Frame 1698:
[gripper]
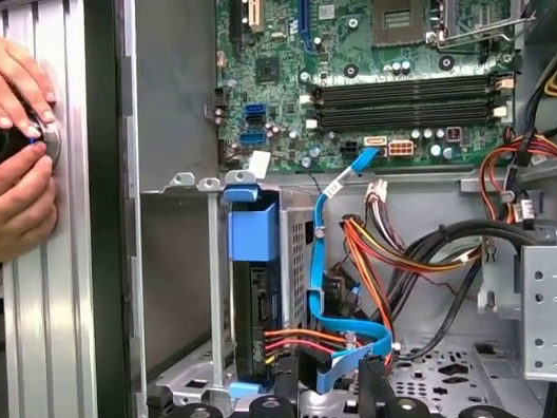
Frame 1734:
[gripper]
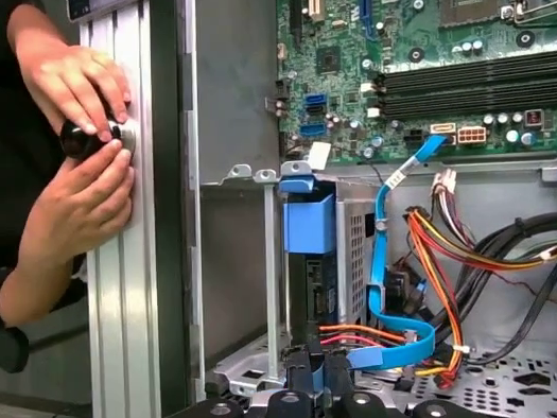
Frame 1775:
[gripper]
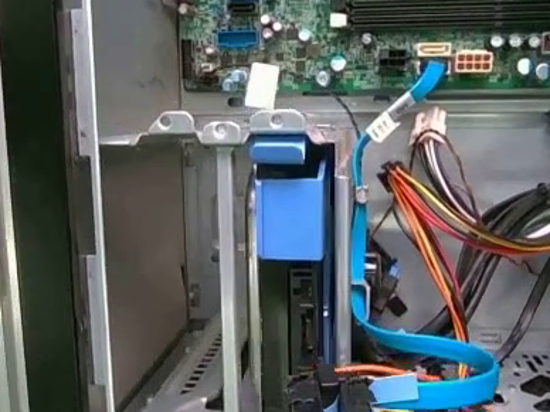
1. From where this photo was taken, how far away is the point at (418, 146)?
approx. 30.9 cm
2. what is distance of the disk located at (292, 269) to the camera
approx. 18.9 cm
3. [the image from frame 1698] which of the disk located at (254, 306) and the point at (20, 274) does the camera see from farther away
the point at (20, 274)
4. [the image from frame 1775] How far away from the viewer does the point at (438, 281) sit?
approx. 26.0 cm
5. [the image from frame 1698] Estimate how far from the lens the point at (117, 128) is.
approx. 23.0 cm
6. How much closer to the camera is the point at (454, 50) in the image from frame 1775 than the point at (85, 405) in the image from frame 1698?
15.6 cm
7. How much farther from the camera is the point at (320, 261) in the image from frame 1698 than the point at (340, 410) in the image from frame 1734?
18.0 cm
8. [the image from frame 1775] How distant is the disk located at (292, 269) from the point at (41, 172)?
approx. 8.6 cm
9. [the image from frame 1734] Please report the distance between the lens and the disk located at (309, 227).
approx. 22.1 cm
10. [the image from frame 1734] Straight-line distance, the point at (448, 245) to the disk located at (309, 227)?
approx. 10.3 cm
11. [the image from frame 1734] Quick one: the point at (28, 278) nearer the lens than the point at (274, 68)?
no
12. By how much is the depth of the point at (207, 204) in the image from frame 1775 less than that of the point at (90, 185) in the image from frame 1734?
10.3 cm
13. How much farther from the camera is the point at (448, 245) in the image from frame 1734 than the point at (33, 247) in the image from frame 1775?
8.6 cm
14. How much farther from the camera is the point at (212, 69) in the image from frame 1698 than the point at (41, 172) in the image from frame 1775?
20.7 cm
